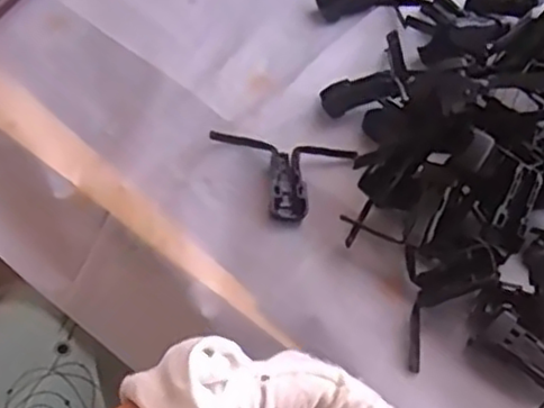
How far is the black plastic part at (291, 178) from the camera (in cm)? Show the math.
Edges: (208, 135), (357, 157)
True size ≈ 8.5 cm
Size in the image = sqrt((357 - 208)^2 + (157 - 135)^2) = 151 px
Focal length ≈ 730 px
Distance = focal length * true size / size in the image = 730 * 8.5 / 151 = 41.1 cm
